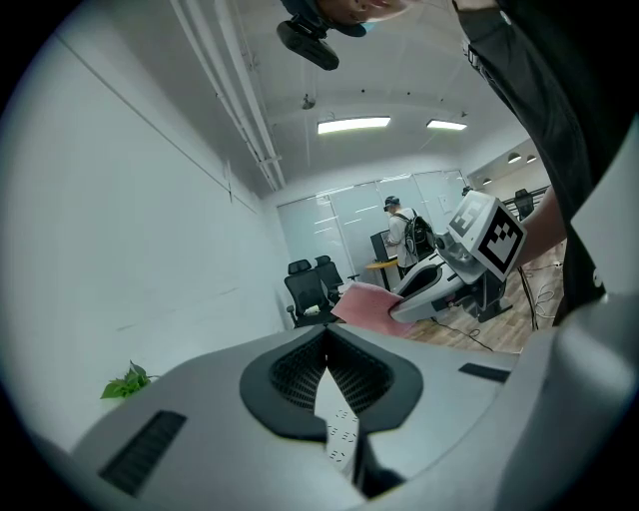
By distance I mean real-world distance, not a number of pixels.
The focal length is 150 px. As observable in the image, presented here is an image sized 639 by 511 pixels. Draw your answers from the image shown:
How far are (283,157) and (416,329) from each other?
3.78m

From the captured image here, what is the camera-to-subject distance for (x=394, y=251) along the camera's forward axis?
86.91 inches

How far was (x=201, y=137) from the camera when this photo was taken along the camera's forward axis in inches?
39.64

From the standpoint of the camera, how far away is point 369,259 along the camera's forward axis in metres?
2.96

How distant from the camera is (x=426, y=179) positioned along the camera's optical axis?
3.09 m

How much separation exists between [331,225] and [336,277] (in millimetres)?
1038

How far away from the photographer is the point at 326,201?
293.2 cm

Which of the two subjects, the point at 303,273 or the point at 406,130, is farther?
the point at 406,130

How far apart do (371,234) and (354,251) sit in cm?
50.5

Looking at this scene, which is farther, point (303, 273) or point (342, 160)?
point (342, 160)

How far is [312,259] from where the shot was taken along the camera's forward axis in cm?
288.8

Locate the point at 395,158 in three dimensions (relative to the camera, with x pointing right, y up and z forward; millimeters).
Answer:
(1746, 2283, 3023)

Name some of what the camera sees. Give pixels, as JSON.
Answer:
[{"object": "strip", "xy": [341, 435]}]

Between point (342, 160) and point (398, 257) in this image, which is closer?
point (398, 257)

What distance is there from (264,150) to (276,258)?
183.7 cm

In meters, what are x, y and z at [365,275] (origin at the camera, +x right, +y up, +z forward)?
(0.876, -0.448, 2.949)

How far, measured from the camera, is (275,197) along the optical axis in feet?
9.30

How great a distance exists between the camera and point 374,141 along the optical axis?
297.5cm
